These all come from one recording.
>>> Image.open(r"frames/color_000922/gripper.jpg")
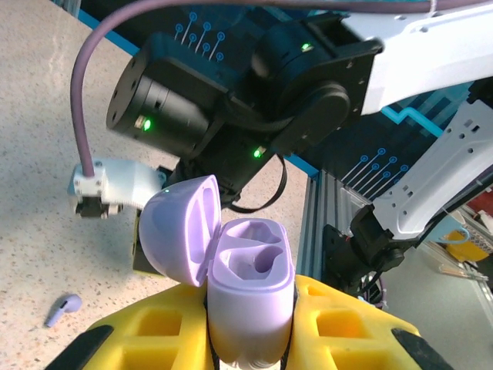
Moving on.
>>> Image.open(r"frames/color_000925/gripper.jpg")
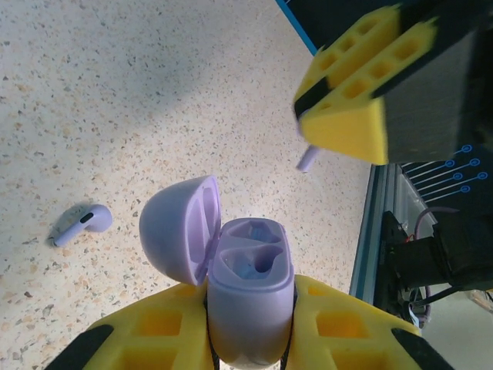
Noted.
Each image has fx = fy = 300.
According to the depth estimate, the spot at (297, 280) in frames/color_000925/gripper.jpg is 82 mm from the camera.
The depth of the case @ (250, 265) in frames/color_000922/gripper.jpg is 78 mm.
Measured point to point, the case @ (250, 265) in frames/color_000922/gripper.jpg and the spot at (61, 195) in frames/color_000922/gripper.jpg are 358 mm apart.
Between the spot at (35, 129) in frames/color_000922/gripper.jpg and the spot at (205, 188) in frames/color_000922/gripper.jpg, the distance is 422 mm.
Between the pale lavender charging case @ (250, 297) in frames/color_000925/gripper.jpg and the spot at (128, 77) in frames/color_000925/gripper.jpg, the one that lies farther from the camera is the spot at (128, 77) in frames/color_000925/gripper.jpg.
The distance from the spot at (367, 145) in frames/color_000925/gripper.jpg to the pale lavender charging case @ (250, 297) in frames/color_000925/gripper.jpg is 95 mm.
